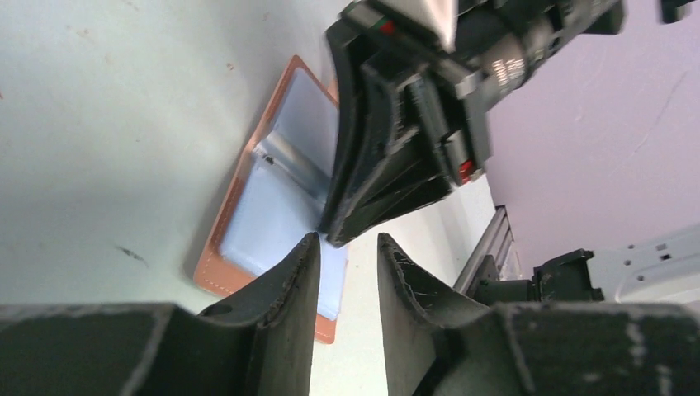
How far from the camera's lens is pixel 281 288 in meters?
0.088

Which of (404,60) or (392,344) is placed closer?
(392,344)

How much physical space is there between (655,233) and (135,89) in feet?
2.532

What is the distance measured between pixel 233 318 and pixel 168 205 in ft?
0.351

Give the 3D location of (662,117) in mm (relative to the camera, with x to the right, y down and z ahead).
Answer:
(495, -130, 559)

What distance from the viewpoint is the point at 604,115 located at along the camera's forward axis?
23.48 inches

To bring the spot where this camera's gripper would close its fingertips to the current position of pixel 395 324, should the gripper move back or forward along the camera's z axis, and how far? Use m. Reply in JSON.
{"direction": "back", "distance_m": 0.067}

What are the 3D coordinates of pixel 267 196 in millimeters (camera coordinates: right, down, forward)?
(-47, -1, 201)

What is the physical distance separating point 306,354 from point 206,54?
0.537 feet

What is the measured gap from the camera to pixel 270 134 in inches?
8.40

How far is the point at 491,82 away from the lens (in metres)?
0.165

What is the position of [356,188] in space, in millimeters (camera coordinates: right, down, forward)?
(2, -6, 190)

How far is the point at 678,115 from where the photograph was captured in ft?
1.804

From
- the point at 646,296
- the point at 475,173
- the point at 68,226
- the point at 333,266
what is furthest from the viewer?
the point at 646,296

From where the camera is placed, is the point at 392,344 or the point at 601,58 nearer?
the point at 392,344

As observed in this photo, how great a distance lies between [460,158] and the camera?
188mm

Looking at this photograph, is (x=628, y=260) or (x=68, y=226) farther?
(x=628, y=260)

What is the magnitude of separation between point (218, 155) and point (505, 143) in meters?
0.628

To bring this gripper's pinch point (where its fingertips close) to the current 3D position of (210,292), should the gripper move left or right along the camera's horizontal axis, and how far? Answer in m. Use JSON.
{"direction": "left", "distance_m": 0.063}

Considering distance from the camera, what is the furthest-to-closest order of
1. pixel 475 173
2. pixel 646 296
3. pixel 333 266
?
pixel 646 296, pixel 333 266, pixel 475 173

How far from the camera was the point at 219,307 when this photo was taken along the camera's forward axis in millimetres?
76

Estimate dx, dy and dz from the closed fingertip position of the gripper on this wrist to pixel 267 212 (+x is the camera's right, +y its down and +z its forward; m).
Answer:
(-0.046, -0.010, 0.048)

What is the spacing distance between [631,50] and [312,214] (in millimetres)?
622

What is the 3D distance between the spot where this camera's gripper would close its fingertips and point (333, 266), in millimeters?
89

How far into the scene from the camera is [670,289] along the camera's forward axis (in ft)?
1.011

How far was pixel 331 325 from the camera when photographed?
22.3 cm
